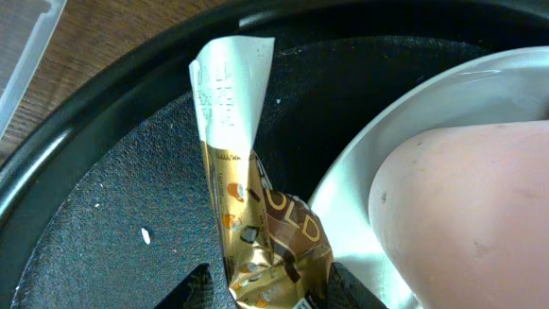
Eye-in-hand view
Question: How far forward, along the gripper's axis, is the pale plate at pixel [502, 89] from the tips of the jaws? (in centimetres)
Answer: 5.1 centimetres

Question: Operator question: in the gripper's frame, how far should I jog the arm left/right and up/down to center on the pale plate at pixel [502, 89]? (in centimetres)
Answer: 9.1 centimetres to the right, 4.8 centimetres up

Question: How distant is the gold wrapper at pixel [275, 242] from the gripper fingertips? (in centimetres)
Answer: 1.9 centimetres

